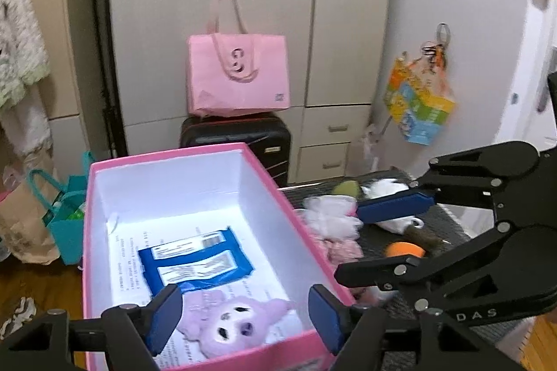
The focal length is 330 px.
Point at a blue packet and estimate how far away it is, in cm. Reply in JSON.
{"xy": [194, 266], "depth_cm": 38.6}
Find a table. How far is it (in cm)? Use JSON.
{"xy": [436, 224], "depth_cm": 48.8}
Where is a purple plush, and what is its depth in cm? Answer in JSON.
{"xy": [229, 328], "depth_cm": 29.6}
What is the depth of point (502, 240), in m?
0.124
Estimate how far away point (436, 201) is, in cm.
19.5
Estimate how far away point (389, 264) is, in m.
0.162
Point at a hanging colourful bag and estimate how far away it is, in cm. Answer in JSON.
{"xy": [416, 107], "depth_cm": 92.0}
